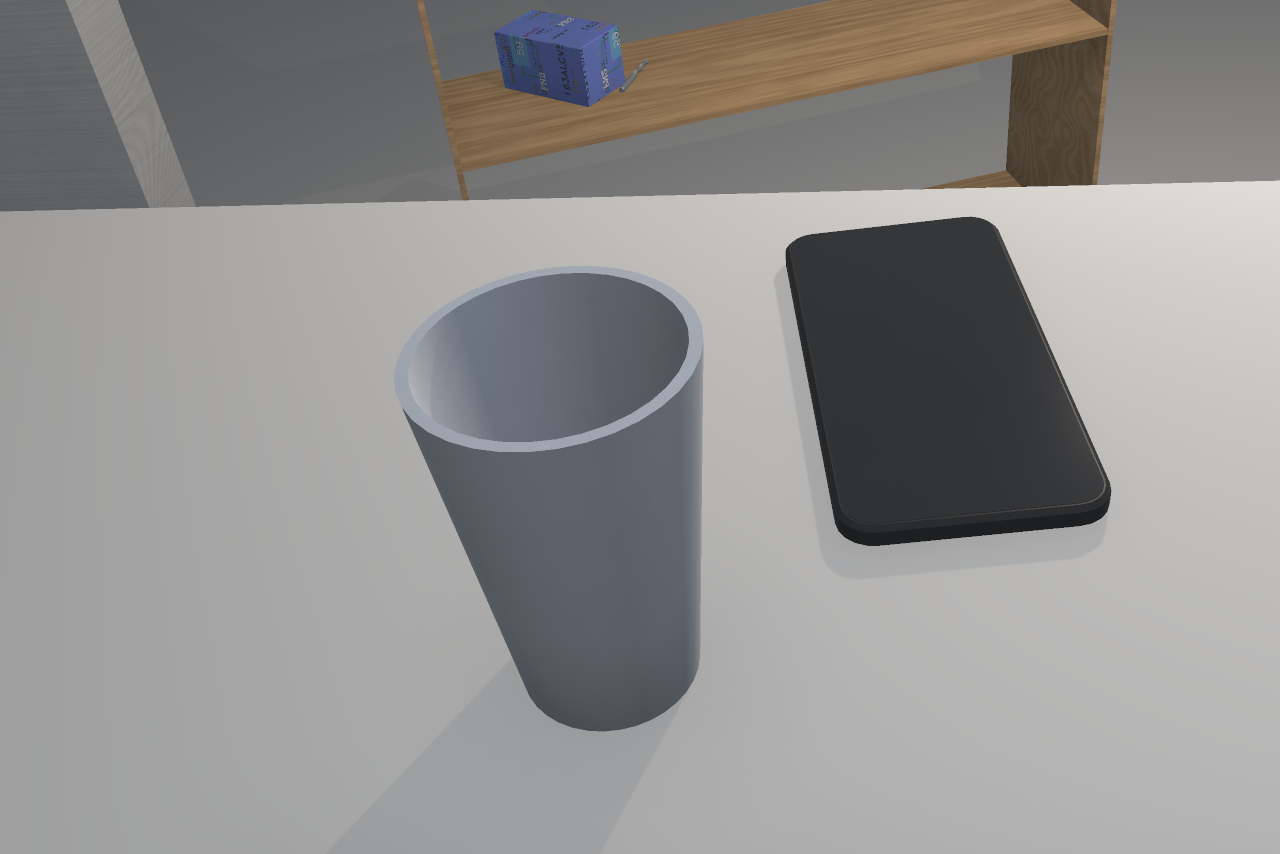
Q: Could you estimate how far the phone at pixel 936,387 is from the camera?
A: 398 mm
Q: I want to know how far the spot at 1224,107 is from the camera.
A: 1799 mm
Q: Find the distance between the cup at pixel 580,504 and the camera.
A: 266 mm
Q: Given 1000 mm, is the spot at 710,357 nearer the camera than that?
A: yes
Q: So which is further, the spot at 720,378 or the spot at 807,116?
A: the spot at 807,116
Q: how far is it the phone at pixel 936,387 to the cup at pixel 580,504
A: 169 mm
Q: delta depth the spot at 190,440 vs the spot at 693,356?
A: 165 mm
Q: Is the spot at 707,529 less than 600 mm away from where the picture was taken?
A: yes
